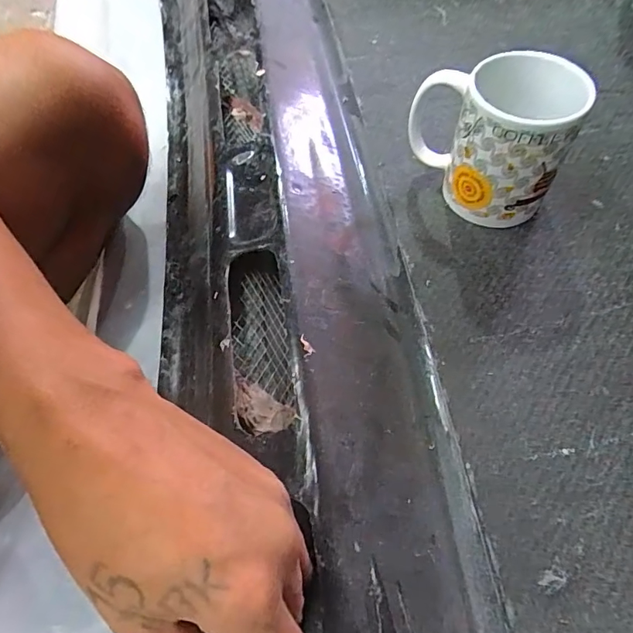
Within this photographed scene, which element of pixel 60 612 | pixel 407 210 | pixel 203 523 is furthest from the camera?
pixel 407 210

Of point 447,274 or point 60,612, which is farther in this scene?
point 447,274

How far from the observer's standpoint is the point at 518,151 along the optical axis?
30.7cm

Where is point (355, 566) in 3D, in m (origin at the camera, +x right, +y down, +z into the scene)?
(0.018, 0.114, 0.212)

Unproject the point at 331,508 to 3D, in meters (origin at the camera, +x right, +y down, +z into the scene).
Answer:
(0.007, 0.093, 0.224)

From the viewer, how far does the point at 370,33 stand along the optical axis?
0.515 metres

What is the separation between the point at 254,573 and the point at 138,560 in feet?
0.125

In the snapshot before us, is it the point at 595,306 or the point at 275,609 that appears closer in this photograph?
the point at 275,609

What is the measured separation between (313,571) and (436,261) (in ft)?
0.765

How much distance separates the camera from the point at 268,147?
1.177 feet

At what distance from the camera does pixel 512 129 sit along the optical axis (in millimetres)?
296

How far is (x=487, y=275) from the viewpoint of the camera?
0.346 metres

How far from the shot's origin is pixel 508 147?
0.308 m

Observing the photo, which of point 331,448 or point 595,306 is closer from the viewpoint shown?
point 331,448

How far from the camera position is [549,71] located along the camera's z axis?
31.0 centimetres

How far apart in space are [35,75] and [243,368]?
0.222m

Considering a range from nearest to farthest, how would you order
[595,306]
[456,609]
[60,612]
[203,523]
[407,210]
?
[203,523] < [456,609] < [60,612] < [595,306] < [407,210]

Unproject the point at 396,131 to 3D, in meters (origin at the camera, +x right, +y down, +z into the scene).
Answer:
(0.073, -0.170, 0.426)

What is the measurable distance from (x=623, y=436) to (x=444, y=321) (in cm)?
12.6

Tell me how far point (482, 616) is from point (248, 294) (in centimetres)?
23.4

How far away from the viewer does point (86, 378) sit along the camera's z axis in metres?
0.181

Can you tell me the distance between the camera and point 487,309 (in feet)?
1.082

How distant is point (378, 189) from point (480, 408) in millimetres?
200
